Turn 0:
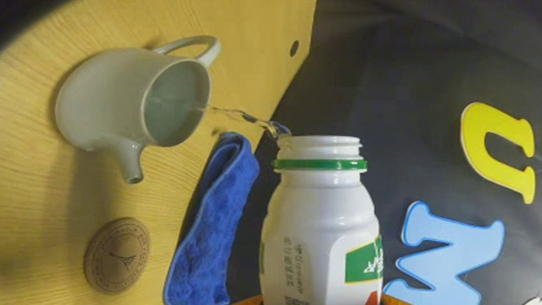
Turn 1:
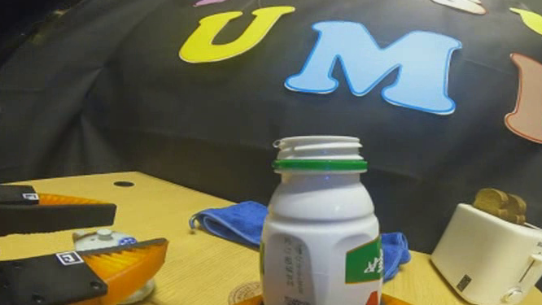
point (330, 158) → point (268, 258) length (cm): 5.3
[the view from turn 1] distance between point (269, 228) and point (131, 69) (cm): 87.0
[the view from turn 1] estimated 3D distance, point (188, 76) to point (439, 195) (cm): 70.5
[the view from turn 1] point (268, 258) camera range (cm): 10.3
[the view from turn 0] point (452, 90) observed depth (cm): 57.9
